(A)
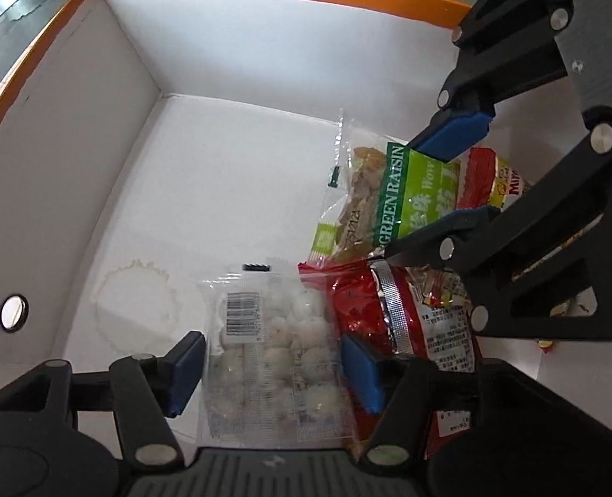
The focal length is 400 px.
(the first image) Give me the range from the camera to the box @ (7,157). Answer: 15 cm
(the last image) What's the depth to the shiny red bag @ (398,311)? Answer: 17 cm
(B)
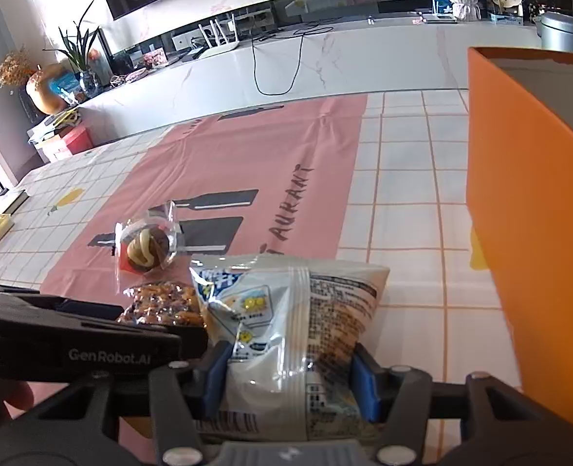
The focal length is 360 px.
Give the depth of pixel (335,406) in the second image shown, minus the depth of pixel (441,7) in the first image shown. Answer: -4 cm
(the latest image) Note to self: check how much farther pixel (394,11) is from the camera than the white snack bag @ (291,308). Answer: 142 cm
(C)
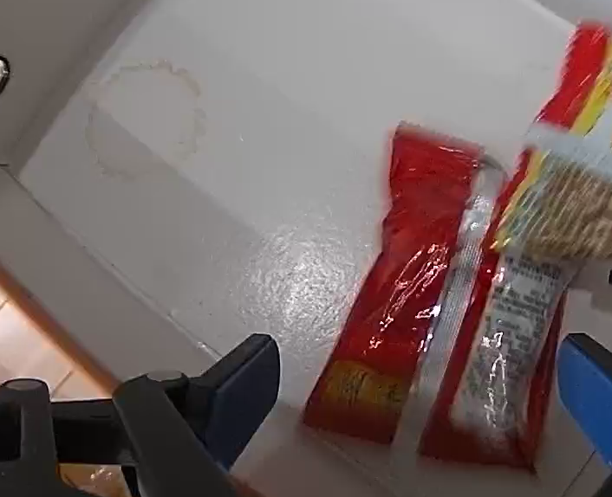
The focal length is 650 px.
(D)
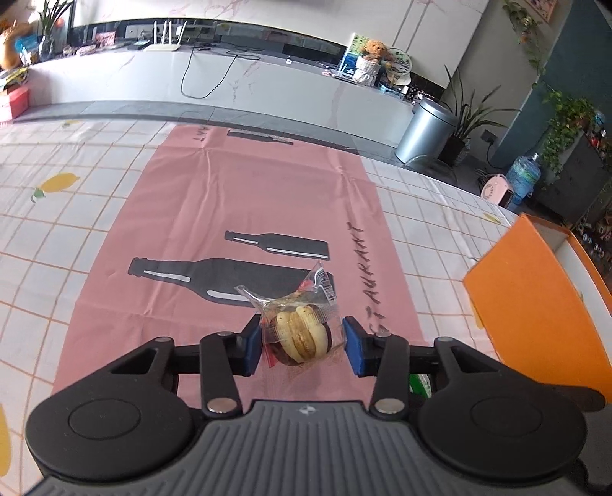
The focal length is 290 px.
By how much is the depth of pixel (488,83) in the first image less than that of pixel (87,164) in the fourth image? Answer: 13 cm
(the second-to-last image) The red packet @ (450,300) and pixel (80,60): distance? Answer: 20 cm
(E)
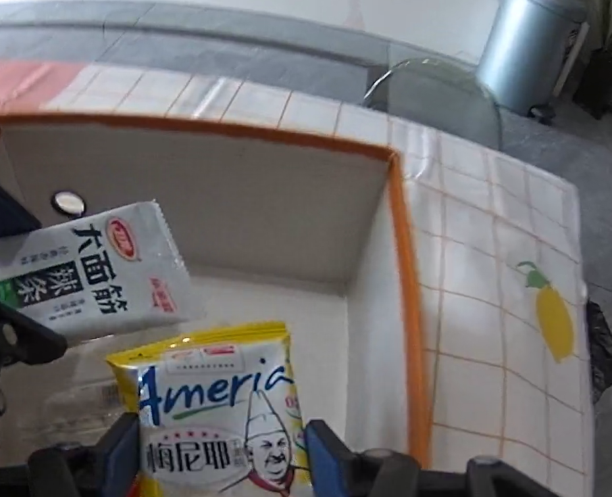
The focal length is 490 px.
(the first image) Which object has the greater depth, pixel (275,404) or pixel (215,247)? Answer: Pixel (215,247)
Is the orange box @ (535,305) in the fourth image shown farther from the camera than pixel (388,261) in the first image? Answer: Yes
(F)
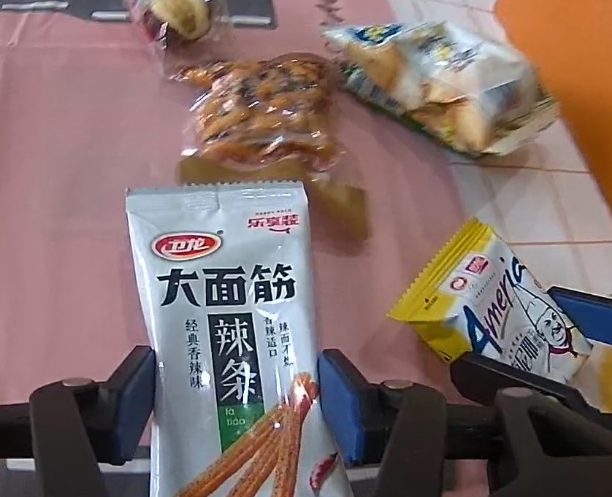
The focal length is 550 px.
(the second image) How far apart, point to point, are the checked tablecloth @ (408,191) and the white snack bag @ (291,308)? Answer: 19 cm
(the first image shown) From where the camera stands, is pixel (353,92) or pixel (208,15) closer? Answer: Pixel (208,15)
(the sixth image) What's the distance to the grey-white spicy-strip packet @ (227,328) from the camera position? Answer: 15 cm
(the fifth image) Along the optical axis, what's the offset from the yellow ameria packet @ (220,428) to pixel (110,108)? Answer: 29 cm
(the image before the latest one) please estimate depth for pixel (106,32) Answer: 137 cm
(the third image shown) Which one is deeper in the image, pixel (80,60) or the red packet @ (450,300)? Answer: Pixel (80,60)
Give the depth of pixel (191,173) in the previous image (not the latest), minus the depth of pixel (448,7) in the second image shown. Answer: -110 cm
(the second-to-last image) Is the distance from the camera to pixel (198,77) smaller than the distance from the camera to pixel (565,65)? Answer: Yes
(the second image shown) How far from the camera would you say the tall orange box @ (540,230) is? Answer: 13 cm
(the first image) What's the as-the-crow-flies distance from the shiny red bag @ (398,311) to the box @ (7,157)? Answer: 20 cm
